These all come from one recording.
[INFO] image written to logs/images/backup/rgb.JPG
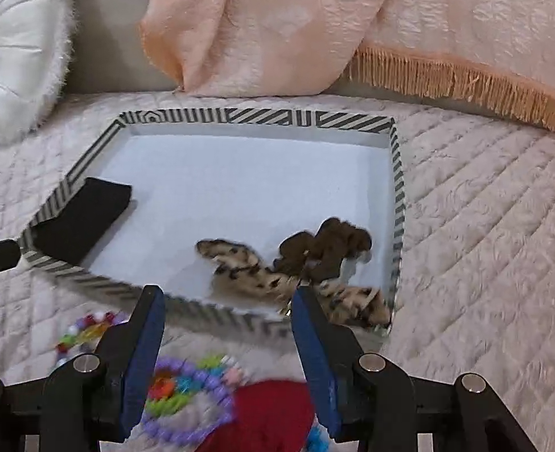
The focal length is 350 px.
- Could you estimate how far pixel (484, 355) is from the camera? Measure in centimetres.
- 20.4 centimeters
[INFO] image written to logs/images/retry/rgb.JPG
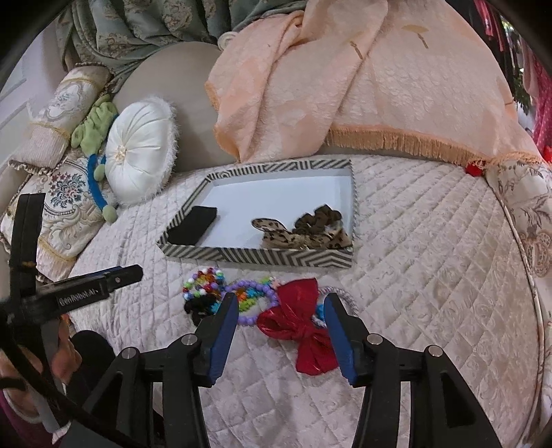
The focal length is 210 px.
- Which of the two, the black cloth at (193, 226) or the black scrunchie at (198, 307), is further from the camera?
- the black cloth
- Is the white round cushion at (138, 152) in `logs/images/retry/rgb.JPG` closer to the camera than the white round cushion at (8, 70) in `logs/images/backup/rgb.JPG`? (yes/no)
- no
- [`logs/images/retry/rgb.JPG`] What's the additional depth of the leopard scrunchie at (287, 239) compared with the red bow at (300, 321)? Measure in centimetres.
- 9.2 centimeters
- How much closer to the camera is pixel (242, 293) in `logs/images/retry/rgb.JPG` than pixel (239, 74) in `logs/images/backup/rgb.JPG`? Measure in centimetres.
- 18.2 centimeters
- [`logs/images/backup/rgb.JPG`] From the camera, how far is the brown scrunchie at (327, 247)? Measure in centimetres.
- 24.1 centimeters
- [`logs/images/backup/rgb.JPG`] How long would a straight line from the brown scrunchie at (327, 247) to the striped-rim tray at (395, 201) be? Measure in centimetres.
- 7.7 centimeters
